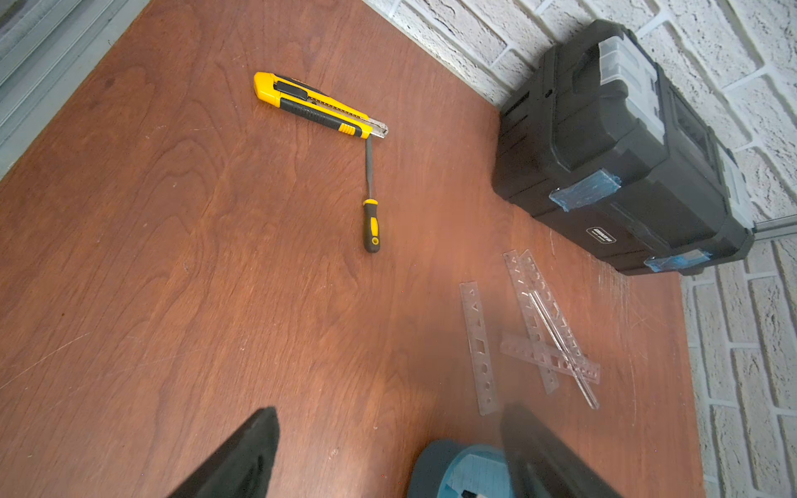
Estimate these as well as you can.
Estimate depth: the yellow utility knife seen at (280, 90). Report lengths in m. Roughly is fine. Depth: 0.31 m.
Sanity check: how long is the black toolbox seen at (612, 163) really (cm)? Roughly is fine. Estimated 43 cm.
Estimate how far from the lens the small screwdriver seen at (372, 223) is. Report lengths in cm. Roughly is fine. Depth: 33 cm.
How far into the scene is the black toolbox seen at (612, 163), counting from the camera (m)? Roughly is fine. Its depth is about 0.36 m.
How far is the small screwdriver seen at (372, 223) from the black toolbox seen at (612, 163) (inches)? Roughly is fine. They're about 12 in apart.
